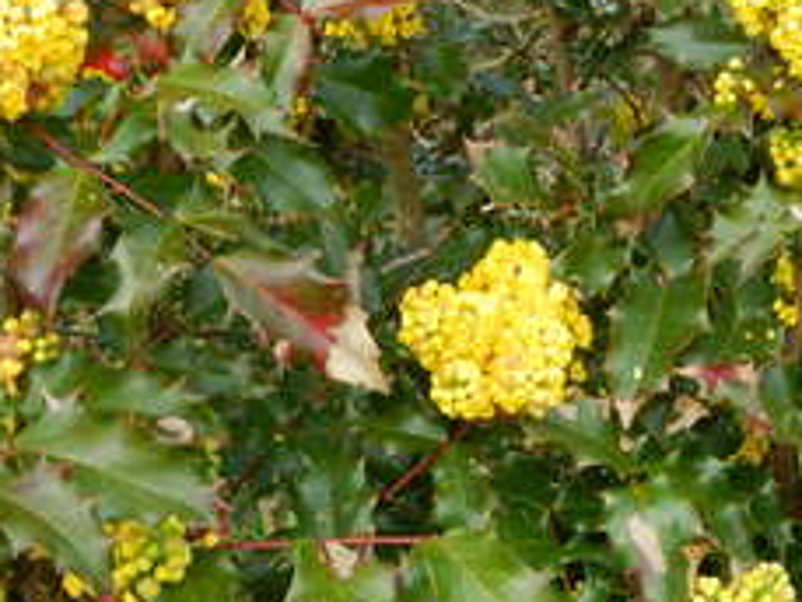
- Please tell me the depth of the point at (754, 99) as seen from the camera.
a) 54.6 centimeters
b) 118.6 centimeters
- a) 54.6 centimeters
- Quick one: the point at (57, 516) or the point at (698, 484), which is farther out from the camera?
a) the point at (57, 516)
b) the point at (698, 484)
- b) the point at (698, 484)
- distance camera the brown branch at (327, 540)
a) 51.3 centimeters
b) 25.8 centimeters
c) 18.3 centimeters
d) 36.4 centimeters
- a) 51.3 centimeters
- Report the depth value at the red leaf at (306, 313).
a) 10.6 centimeters
b) 22.8 centimeters
c) 49.2 centimeters
- c) 49.2 centimeters
